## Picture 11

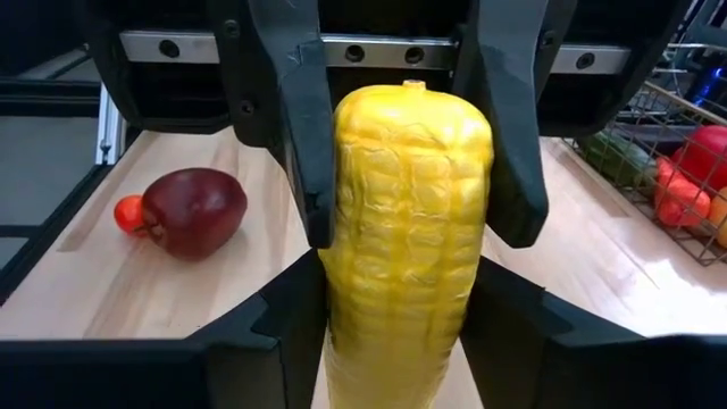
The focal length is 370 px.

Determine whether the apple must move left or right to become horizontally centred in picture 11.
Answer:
right
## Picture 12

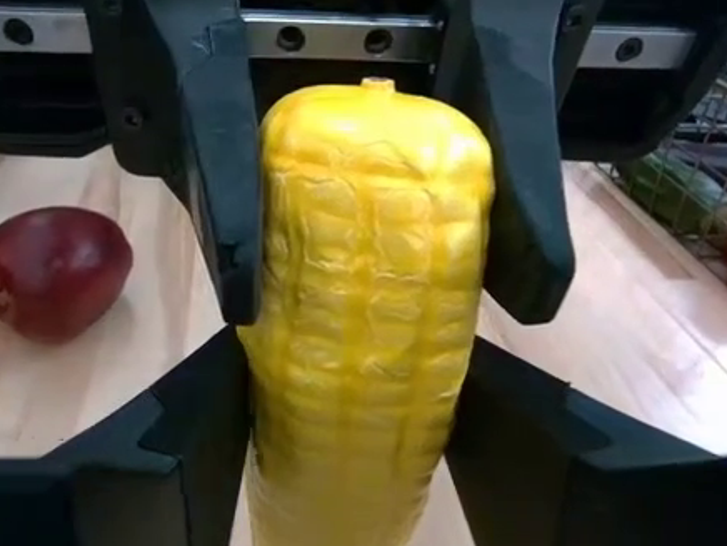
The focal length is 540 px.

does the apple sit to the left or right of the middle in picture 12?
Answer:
left
